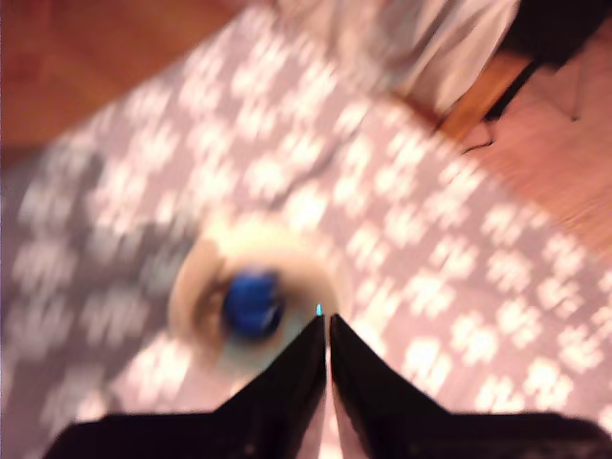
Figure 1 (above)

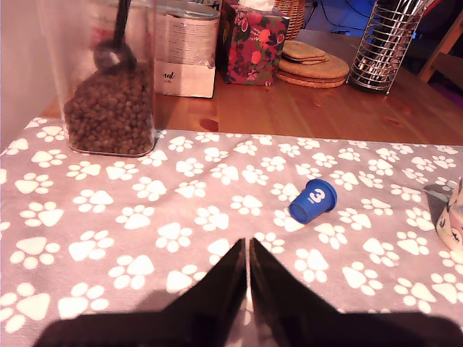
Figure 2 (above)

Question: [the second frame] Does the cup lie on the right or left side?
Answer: right

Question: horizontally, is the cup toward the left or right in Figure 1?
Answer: left

